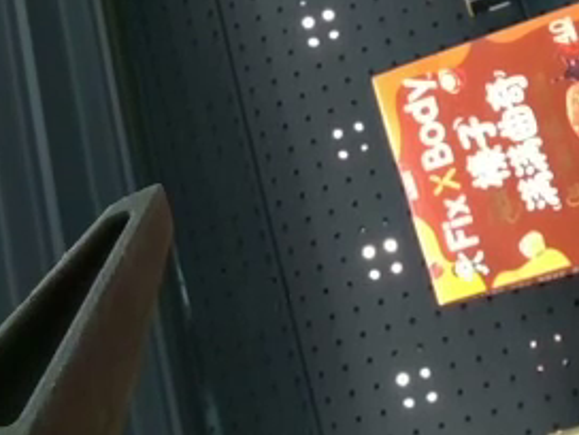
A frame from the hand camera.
camera to the surface at (348,190) distance pls
Measure in mm. Reply in plain English.
Answer:
It's about 626 mm away.
Quick one: depth of the brown box at (569,158) in mm? Reply in plain English.
Answer:
Roughly 353 mm from the viewpoint.
From the camera's point of view, is the surface at (169,399) more than 1000 mm away? Write 1 for yes and 0 for no.
Answer:
0
